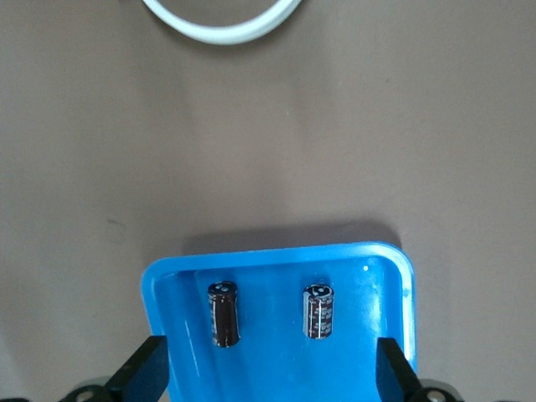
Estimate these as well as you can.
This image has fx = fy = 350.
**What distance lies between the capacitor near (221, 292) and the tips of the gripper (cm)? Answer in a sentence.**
The capacitor near (221, 292) is located 19.5 centimeters from the end effector's fingertips.

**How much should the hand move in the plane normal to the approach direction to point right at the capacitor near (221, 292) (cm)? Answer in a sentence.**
To line the gripper up with the capacitor near (221, 292) in its own frame, it should move 6.2 centimeters to the left and 2.3 centimeters down.

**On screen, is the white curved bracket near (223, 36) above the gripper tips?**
Yes.

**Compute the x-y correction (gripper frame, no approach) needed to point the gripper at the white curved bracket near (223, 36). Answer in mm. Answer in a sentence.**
The alignment correction needed for the white curved bracket near (223, 36) in gripper coordinates is 46 millimeters to the left and 200 millimeters up.

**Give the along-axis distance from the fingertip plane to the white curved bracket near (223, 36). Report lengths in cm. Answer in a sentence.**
The fingertips would draw even with the white curved bracket near (223, 36) after a forward move of 13.3 centimeters.

